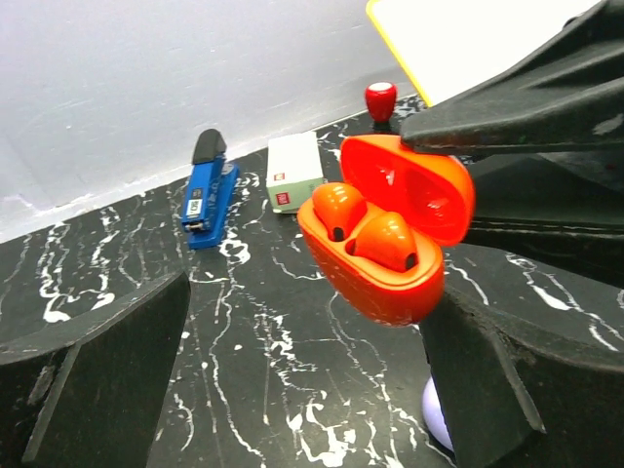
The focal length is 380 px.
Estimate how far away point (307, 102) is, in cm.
55.0
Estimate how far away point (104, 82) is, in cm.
43.8
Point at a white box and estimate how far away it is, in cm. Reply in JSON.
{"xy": [293, 166], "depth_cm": 39.1}
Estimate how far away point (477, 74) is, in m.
0.418
